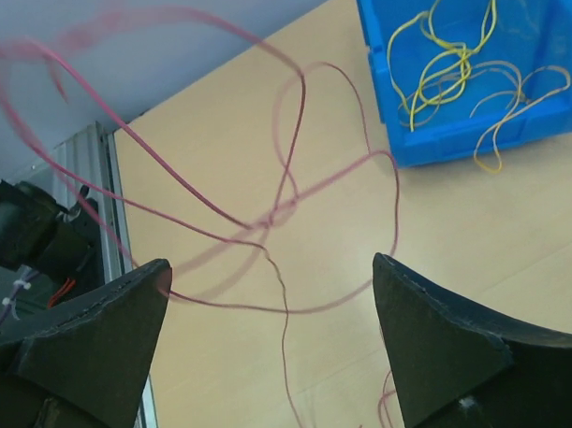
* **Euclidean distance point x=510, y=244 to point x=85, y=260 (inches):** 18.2
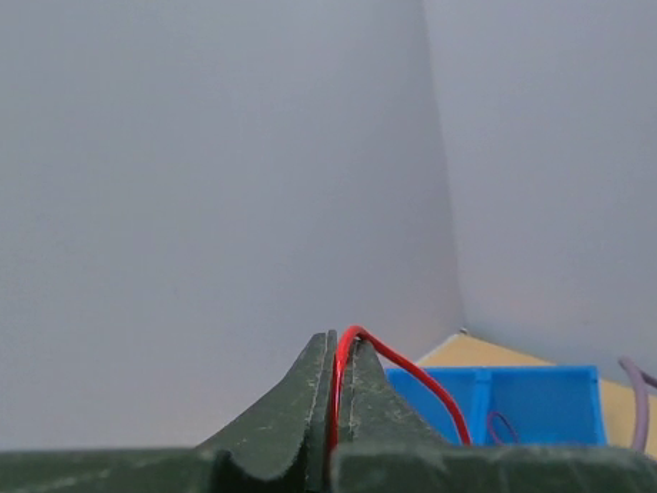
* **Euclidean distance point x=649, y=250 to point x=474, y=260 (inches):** 12.8
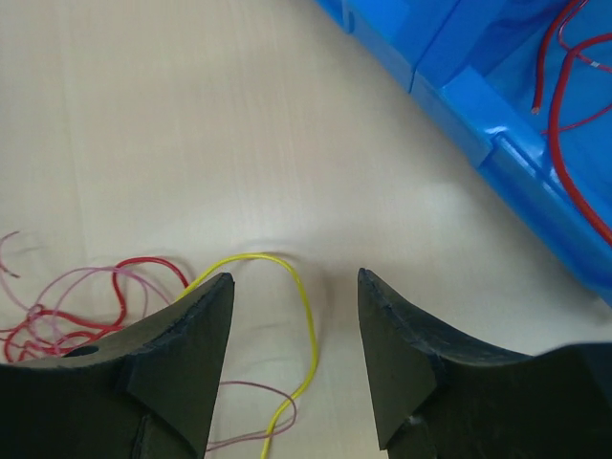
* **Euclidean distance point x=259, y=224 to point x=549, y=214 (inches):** 5.3
